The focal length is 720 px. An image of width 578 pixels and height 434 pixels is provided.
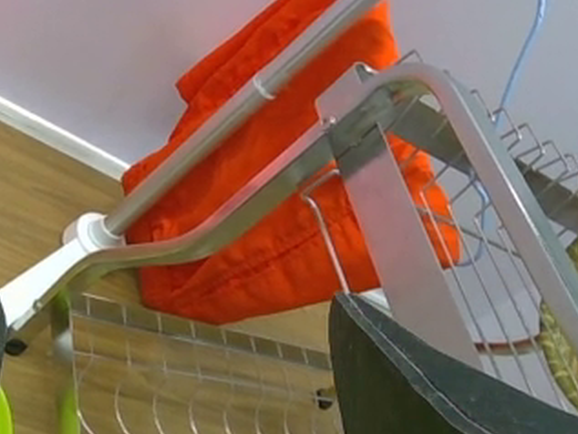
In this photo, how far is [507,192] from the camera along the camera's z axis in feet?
0.912

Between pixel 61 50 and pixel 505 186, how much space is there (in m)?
0.551

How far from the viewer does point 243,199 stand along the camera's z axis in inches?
15.49

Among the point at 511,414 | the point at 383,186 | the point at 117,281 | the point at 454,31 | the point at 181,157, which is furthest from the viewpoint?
the point at 454,31

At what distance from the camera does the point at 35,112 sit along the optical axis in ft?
2.469

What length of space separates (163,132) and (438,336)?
556 millimetres

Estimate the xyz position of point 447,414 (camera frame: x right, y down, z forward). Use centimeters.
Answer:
(1.9, 2.4, 8.8)

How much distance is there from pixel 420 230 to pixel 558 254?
0.068 metres

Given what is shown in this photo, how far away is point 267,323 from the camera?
2.721 ft

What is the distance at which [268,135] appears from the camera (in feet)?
1.939

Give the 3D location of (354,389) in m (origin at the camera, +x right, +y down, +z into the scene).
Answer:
(0.012, 0.032, 0.134)

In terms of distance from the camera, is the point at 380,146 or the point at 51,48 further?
the point at 51,48

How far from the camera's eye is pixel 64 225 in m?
0.688

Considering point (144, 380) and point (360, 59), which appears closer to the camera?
point (360, 59)

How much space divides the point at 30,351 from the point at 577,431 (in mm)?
558

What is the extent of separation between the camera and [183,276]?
0.649m

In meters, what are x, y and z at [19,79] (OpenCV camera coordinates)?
(-0.283, -0.145, 0.720)

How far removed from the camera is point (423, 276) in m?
0.315

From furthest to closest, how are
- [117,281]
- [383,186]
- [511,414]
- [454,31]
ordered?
[454,31] > [117,281] > [383,186] > [511,414]

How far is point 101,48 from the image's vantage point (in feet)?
2.330

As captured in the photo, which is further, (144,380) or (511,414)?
(144,380)

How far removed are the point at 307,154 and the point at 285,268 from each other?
229 mm

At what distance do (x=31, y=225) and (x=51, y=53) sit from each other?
0.181 metres
